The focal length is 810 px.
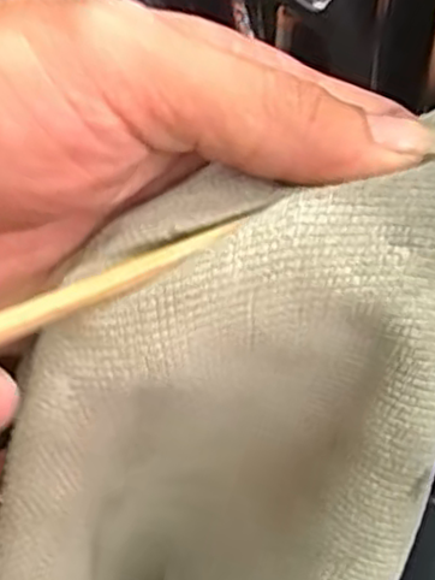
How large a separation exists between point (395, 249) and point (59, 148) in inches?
2.72

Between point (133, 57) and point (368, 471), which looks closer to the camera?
point (133, 57)

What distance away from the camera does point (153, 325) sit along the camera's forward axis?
0.162 meters

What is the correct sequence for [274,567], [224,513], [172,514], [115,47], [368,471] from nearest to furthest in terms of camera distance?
1. [115,47]
2. [368,471]
3. [274,567]
4. [224,513]
5. [172,514]

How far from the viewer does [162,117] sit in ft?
0.526

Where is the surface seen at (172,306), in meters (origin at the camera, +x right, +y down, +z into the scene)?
(-0.009, 0.003, 0.162)

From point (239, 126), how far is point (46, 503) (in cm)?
9.1

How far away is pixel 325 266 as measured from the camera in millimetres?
164

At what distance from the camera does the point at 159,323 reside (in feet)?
0.532

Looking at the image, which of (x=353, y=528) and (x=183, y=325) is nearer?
(x=183, y=325)

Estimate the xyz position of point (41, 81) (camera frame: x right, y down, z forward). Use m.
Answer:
(-0.032, -0.037, 0.153)

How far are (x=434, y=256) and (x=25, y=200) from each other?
8.3 centimetres

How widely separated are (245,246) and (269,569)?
9.7 cm

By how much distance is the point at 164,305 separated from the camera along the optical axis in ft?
0.532

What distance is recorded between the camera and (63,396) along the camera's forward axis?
16.8 cm

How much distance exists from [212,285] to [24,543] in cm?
7.4

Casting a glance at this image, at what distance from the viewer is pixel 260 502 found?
21.6cm

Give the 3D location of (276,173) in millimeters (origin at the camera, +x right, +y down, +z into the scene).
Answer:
(12, -24, 171)

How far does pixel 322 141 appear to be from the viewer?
168 millimetres

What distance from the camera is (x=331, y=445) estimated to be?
190 mm

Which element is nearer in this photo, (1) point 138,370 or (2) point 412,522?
(1) point 138,370

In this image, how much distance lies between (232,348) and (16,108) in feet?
0.200

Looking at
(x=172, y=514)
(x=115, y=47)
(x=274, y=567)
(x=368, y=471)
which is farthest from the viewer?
(x=172, y=514)
